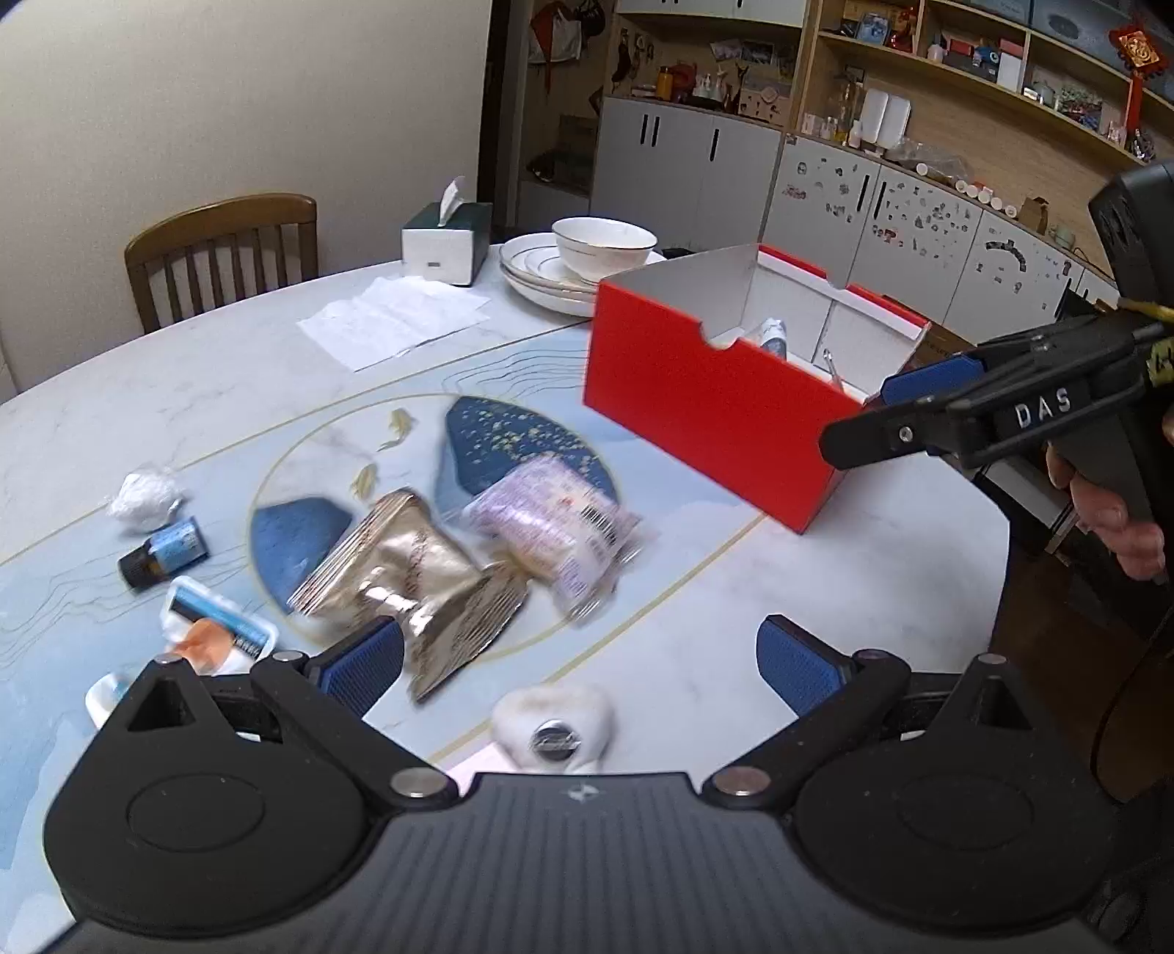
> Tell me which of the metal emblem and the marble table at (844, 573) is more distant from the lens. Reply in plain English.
Probably the marble table.
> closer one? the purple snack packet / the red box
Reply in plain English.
It looks like the purple snack packet is nearer.
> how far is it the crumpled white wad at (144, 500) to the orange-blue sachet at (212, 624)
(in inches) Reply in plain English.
It's about 4.8 inches.
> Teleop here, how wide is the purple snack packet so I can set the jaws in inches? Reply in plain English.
Something like 3.2 inches.
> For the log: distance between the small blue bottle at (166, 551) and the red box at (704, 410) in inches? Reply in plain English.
Somewhere around 14.5 inches.
